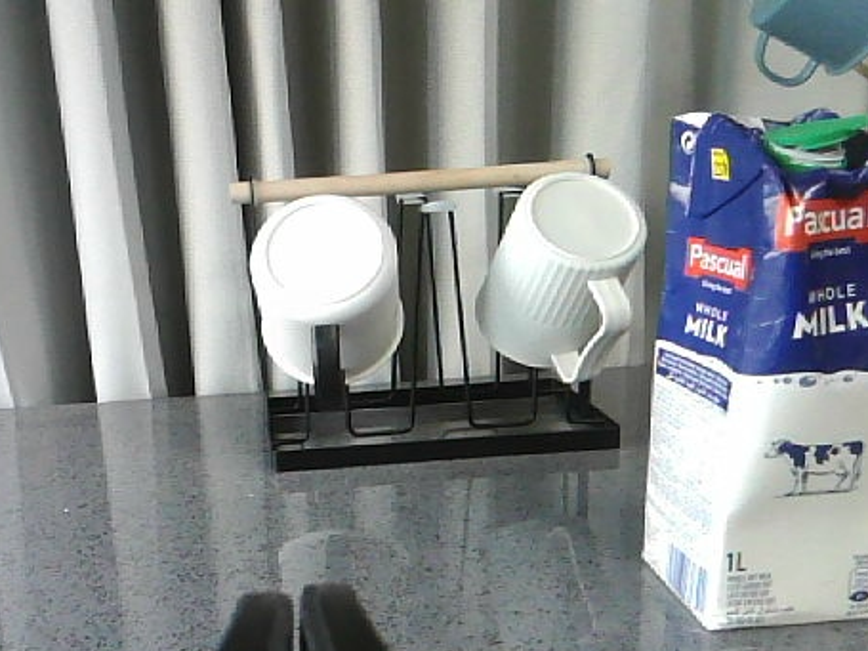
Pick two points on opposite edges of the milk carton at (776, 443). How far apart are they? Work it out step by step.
True span ≈ 17.9 cm
Endpoints: (762, 625), (797, 172)
Apparent span = √((797 - 762)² + (625 - 172)²) = 454 px
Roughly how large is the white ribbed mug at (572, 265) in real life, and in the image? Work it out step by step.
True span ≈ 11.8 cm
Endpoints: (530, 365), (607, 182)
Apparent span = √((607 - 530)² + (365 - 182)²) = 199 px
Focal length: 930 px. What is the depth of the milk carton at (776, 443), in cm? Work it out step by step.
Depth = focal length · true span / apparent span = 930 · 17.9 / 454 = 36.7 cm
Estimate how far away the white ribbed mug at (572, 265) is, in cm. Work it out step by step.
Depth = focal length · true span / apparent span = 930 · 11.8 / 199 = 55.1 cm
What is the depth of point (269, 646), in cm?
9.7
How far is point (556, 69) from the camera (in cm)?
74.3
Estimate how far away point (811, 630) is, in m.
0.381
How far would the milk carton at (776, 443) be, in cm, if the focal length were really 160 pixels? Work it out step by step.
Depth = focal length · true span / apparent span = 160 · 17.9 / 454 = 6.3 cm
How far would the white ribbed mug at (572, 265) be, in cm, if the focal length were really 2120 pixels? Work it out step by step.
Depth = focal length · true span / apparent span = 2120 · 11.8 / 199 = 125.7 cm
